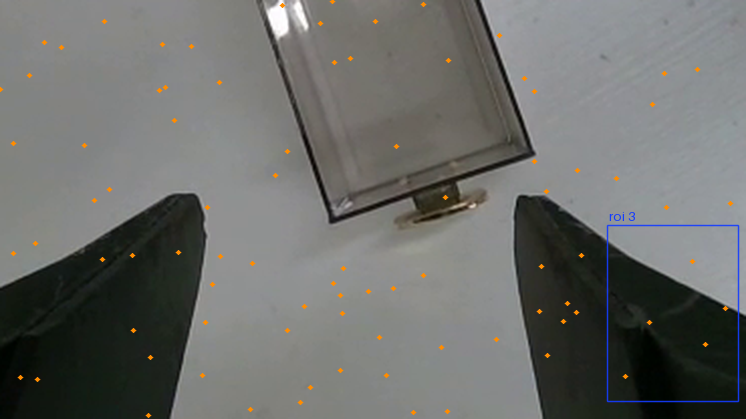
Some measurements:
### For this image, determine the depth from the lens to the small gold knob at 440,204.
about 31.2 centimetres

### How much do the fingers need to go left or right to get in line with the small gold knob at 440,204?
right 2.9 centimetres

